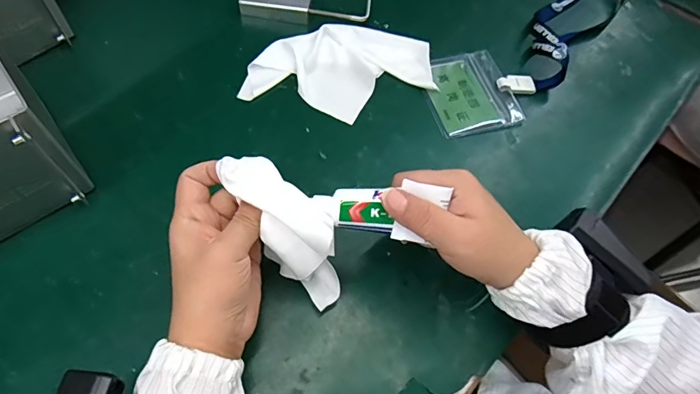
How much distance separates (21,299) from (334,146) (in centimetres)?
28.4

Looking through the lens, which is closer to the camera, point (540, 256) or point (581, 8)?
point (540, 256)

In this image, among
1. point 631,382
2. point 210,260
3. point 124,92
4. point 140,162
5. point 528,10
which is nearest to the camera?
point 210,260

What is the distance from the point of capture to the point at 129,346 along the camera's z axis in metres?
0.32

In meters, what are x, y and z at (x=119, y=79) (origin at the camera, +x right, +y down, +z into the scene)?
(-0.235, -0.120, 0.432)

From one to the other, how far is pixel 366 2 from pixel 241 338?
378mm

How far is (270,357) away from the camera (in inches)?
12.46

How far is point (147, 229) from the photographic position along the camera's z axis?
351 mm

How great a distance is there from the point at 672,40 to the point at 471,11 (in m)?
0.22

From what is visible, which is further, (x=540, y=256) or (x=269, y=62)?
(x=269, y=62)

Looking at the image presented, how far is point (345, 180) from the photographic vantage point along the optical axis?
1.284 feet

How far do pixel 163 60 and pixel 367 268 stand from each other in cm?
30.1

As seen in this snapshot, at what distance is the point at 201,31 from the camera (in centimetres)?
46.9

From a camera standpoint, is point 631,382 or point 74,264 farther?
point 74,264

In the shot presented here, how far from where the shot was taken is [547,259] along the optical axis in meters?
0.30

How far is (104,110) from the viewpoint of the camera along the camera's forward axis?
0.41m

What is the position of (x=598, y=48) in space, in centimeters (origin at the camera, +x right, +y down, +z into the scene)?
(27.0, -16.3, 50.4)

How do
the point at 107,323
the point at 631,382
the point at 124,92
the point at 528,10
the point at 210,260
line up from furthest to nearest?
1. the point at 528,10
2. the point at 124,92
3. the point at 107,323
4. the point at 631,382
5. the point at 210,260

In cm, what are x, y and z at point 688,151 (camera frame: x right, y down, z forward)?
(55.6, -7.4, 76.9)

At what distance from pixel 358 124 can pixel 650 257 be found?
1.13 meters

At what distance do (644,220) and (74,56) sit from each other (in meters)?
1.28

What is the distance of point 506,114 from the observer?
0.44 metres

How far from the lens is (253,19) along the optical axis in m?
0.48
